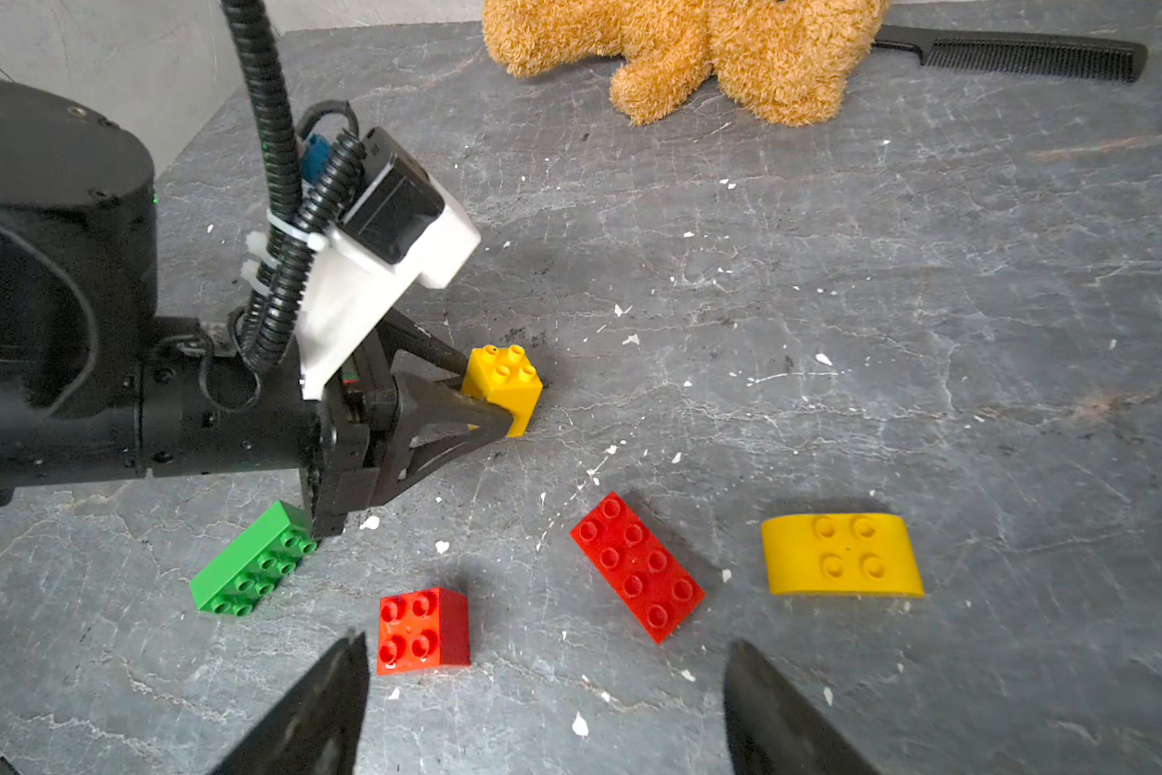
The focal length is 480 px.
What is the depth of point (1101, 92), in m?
0.323
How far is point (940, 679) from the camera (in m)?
0.206
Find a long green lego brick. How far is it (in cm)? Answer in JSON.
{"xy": [263, 555], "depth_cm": 27.2}
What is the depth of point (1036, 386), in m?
0.250
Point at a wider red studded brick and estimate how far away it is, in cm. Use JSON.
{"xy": [648, 578], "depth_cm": 23.1}
